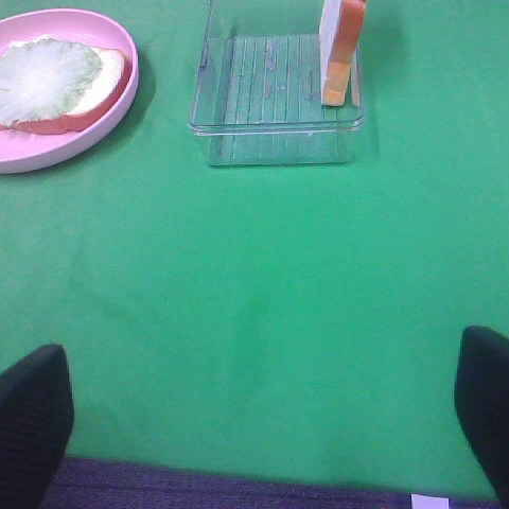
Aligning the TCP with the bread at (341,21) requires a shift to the right.
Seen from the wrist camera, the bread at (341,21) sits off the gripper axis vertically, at 0.080 m up.
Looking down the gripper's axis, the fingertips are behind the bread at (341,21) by 0.318 m.
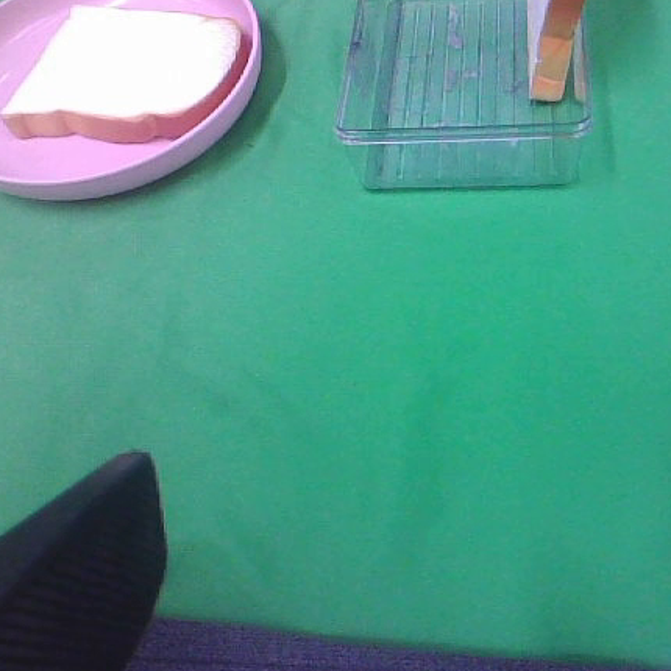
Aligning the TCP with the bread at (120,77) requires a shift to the left.
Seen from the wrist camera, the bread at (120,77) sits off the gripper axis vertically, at 0.026 m up.
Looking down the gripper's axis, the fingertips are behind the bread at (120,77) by 0.379 m.
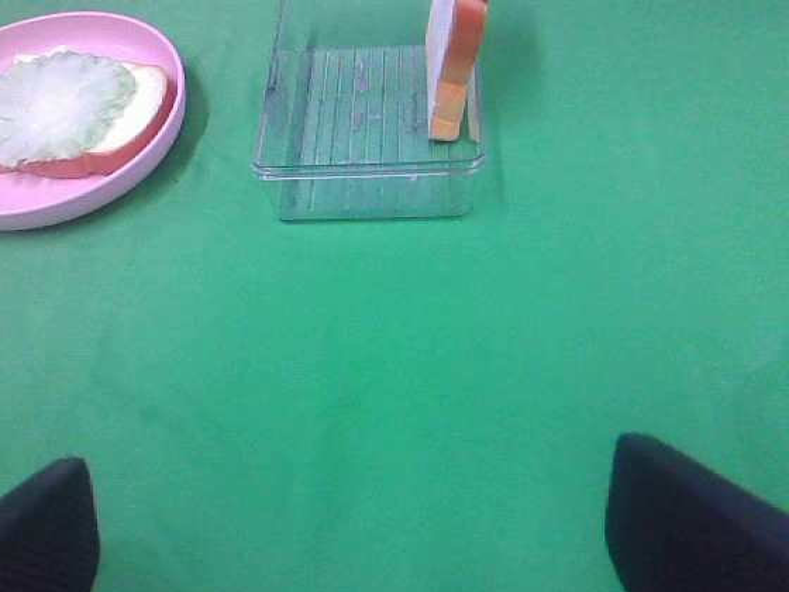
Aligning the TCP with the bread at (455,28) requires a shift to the right.
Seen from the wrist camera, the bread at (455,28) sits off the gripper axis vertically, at 0.080 m up.
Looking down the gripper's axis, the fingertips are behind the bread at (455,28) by 0.319 m.
